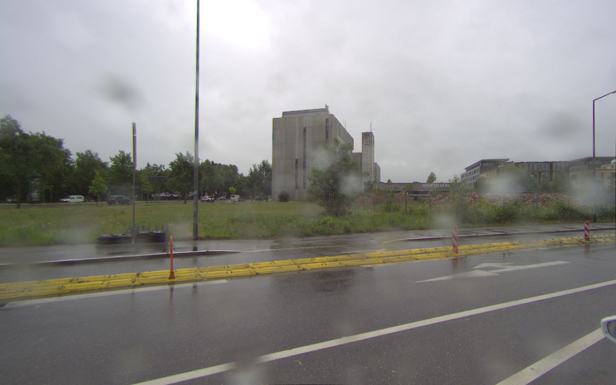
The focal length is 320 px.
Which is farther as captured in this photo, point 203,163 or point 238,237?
point 203,163

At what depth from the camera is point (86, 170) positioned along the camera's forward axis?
71943 millimetres

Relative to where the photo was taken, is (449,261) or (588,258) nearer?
(449,261)

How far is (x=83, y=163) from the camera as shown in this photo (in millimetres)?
70312

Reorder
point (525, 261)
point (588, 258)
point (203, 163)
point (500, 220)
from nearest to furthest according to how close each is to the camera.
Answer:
point (525, 261) < point (588, 258) < point (500, 220) < point (203, 163)

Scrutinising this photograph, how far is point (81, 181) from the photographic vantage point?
79.6 meters

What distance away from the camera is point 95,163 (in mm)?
72310

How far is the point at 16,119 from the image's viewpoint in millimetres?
37738

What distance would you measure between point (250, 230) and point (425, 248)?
20.5 feet

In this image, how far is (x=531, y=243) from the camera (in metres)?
10.5

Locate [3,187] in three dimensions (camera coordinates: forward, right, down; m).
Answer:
(61.89, -60.16, -1.34)

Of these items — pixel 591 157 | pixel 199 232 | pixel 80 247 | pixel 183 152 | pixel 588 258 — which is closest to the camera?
pixel 80 247

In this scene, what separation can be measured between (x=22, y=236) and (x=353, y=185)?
57.2ft

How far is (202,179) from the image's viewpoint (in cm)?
7208

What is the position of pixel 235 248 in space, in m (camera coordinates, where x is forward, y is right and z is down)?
(9.07, -2.14, 1.48)

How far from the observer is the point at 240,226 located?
1251 cm

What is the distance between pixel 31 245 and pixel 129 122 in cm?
426

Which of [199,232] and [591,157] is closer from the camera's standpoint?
[199,232]

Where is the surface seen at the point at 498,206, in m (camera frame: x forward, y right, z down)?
(18.88, 11.23, 0.65)

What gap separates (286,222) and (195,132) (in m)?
5.53

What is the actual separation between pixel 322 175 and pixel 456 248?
12.3 m

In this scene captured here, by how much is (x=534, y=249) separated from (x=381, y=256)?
8439mm

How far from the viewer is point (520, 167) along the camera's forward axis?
6769 centimetres
